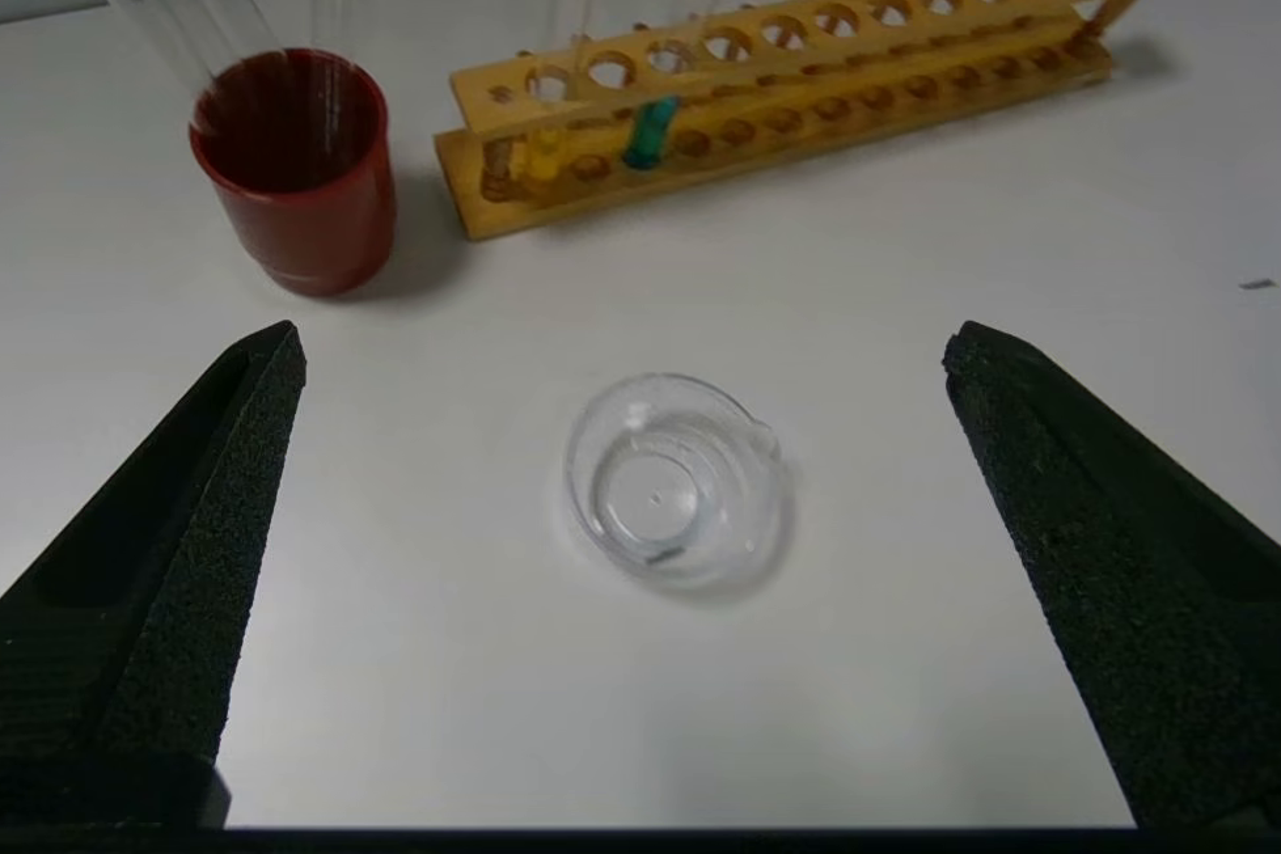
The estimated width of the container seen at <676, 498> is 11 cm.
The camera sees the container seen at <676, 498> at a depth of 39 cm.
